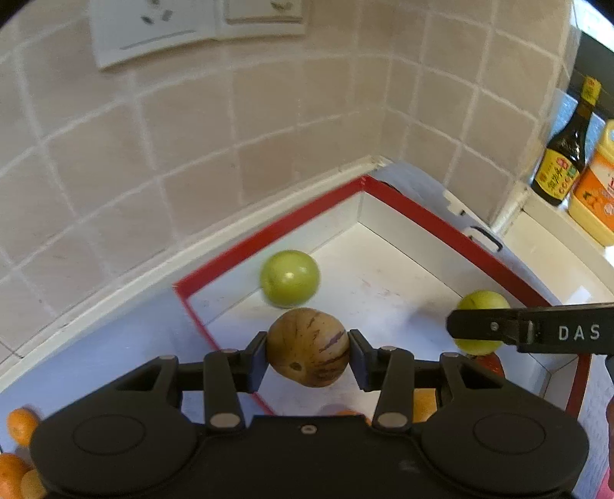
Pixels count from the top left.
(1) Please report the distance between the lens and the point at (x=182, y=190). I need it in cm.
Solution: 22.7 centimetres
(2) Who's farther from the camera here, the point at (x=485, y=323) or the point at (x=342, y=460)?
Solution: the point at (x=485, y=323)
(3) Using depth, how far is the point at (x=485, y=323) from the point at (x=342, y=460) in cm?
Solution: 13.0 centimetres
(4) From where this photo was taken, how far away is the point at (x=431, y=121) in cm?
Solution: 29.2 centimetres
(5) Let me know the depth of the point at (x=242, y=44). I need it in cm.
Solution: 17.0 centimetres
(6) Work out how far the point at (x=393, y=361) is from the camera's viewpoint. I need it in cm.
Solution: 9.4 centimetres
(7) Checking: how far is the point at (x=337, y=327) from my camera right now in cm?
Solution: 13.7 centimetres
